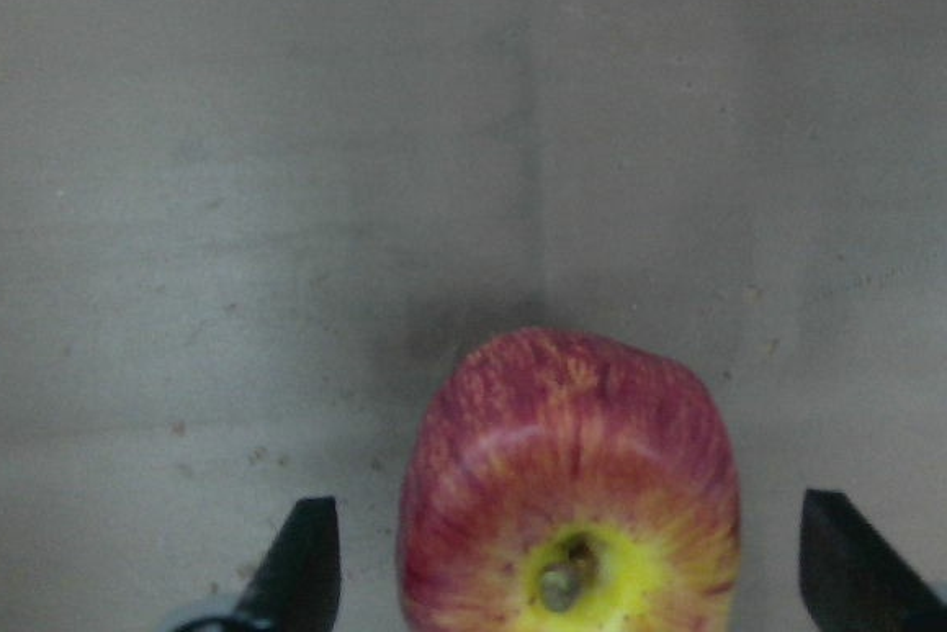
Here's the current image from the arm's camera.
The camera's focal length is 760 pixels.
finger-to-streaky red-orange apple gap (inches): 1.8
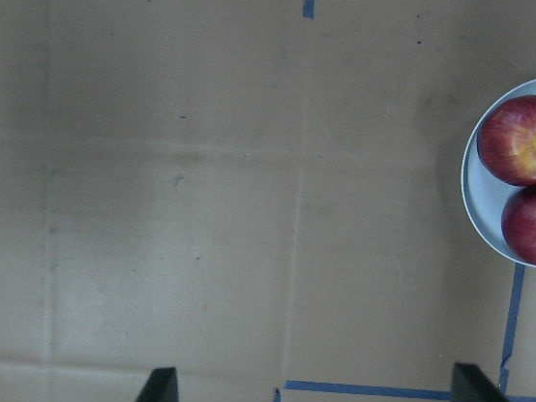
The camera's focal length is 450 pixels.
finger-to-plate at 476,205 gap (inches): 13.3
